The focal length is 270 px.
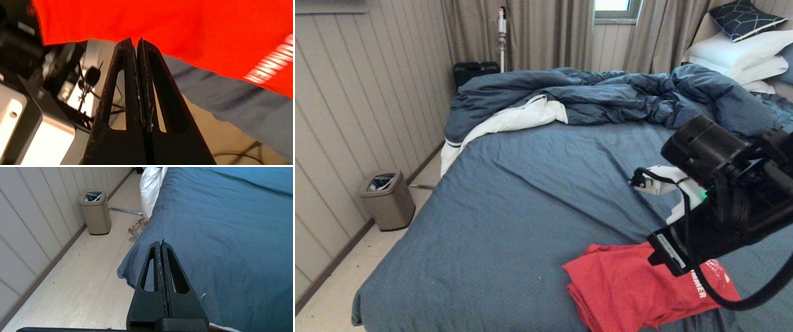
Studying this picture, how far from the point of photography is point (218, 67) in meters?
0.237

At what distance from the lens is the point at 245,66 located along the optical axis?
0.759 ft

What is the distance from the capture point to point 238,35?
8.01 inches

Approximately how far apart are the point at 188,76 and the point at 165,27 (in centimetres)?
11.9

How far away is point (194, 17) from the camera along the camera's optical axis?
200 mm

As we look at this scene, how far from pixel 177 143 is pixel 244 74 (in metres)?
0.179

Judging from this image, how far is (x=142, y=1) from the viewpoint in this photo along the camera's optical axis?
0.202 meters

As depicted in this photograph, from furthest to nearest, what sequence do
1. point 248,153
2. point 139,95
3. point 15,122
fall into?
point 248,153, point 15,122, point 139,95

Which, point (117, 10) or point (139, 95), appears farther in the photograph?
point (117, 10)

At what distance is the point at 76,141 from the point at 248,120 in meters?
0.237

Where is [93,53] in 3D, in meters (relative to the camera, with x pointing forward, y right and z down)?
(0.582, -0.118, -0.064)

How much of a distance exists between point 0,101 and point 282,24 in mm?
341

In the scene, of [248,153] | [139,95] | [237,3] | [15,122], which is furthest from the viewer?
[248,153]

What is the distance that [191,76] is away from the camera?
32.2 cm

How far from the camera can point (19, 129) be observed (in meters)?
0.394

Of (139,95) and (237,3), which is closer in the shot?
(139,95)

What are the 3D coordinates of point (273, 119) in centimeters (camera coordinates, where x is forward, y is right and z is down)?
(33.4, 14.4, 4.1)

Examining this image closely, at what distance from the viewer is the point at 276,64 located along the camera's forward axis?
8.86 inches

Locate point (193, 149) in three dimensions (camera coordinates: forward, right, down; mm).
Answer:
(81, 13, 19)

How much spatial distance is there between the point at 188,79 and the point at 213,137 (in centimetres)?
83.7

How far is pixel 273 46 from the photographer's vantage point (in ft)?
0.683

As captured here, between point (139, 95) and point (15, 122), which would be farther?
point (15, 122)

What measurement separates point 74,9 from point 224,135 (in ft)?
3.216
